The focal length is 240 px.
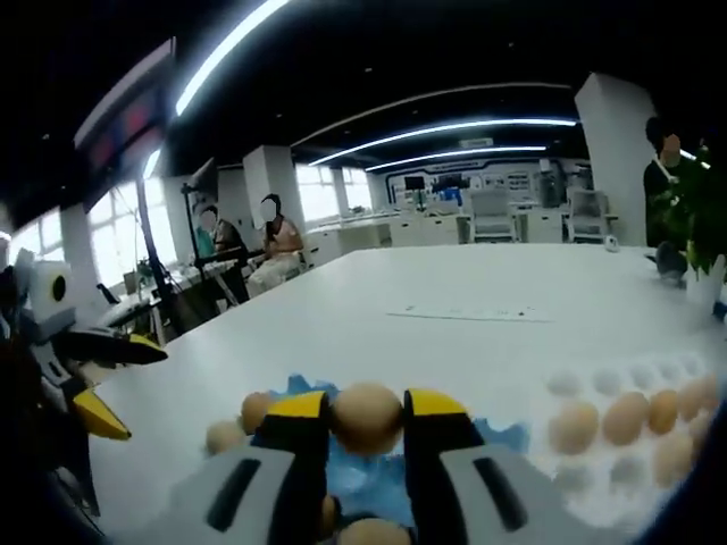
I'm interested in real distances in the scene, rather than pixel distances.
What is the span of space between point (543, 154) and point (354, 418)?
283.23 inches

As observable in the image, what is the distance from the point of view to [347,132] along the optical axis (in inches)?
165.22

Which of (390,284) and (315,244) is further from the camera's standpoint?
(315,244)

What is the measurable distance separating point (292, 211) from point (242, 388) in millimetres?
4470

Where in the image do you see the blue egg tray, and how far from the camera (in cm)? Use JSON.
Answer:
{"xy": [347, 471], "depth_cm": 13.4}

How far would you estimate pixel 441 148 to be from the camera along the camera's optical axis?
530.2 centimetres

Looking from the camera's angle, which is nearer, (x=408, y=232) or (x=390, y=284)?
(x=390, y=284)

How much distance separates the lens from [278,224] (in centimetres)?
217.8

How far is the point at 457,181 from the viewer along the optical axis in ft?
15.520

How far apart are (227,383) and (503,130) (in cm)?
669.7

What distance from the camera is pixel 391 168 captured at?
5.852 meters

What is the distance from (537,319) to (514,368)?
0.419 ft

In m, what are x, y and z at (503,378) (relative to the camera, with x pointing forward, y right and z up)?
(0.212, 0.149, -0.106)

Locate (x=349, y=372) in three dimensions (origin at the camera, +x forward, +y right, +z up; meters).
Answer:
(0.283, -0.022, -0.115)

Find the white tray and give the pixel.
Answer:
(637,375)

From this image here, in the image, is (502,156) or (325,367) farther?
(502,156)

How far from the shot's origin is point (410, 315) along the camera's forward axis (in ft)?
1.332

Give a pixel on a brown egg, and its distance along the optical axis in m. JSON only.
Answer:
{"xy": [366, 418], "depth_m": 0.094}

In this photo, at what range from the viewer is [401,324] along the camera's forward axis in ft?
1.252

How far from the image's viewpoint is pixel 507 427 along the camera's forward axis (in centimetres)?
13.3
